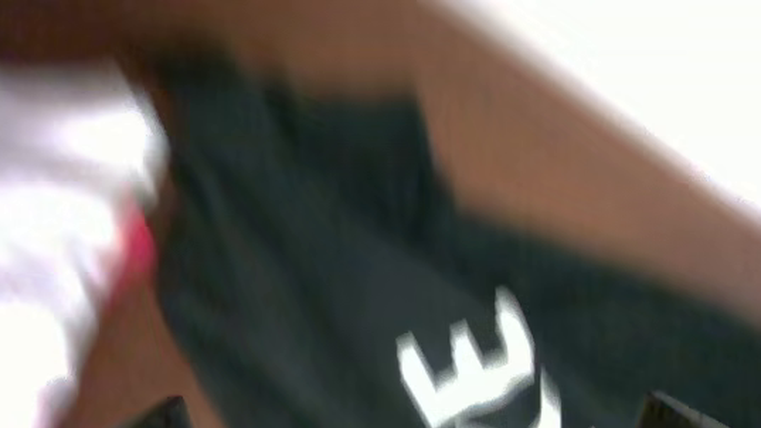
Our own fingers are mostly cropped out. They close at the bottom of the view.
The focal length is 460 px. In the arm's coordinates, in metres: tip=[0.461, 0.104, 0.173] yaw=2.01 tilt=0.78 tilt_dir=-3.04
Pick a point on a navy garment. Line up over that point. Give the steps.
Navy garment: at (326, 257)
Where the gripper would land: (313, 395)
Gap right in the image ≈ 0.003 m
Gap up in the image ≈ 0.084 m
Image right, in the arm's axes = (cos(yaw), sin(yaw)) = (cos(2.01), sin(2.01)) = (-0.425, 0.905)
Image up, in the arm's axes = (-sin(yaw), cos(yaw)) = (-0.905, -0.425)
Move = gap right × image right + gap up × image up = 0.003 × (-0.425, 0.905) + 0.084 × (-0.905, -0.425) = (-0.077, -0.033) m
Target = tip + move = (0.461, 0.104) + (-0.077, -0.033) = (0.384, 0.071) m
Distance to move = √((-0.077)² + (-0.033)²) = 0.084 m
Lined up before the move (within 0.02 m)? 0.084 ≥ 0.02, so no
